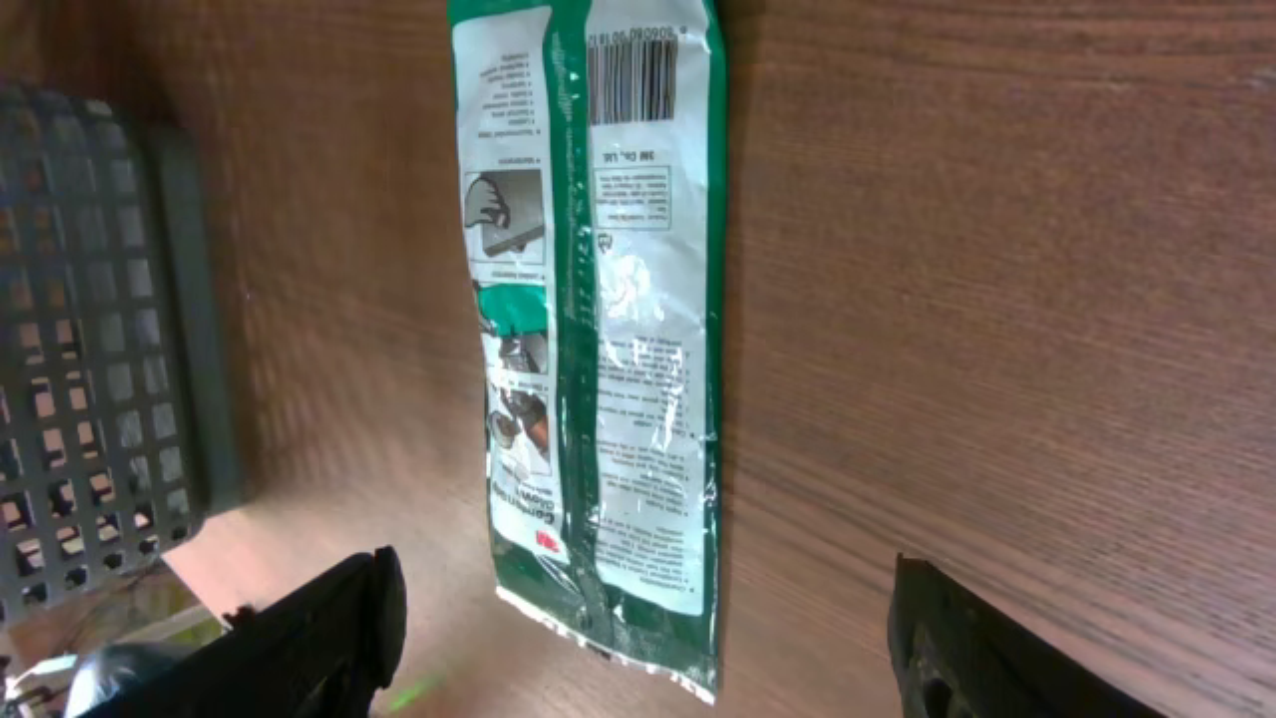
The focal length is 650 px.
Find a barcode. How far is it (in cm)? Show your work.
Location: (631, 66)
Edges: (631, 42), (636, 120)
Size in pixels = √((636 - 631)² + (120 - 42)²) = 78 px
Real size ≈ 2.7 cm
Distance from the camera = focal length × real size / size in pixels = 650 × 2.7 / 78 = 22.5 cm
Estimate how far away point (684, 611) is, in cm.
27.7
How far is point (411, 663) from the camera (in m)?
0.438
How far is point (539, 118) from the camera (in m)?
0.258
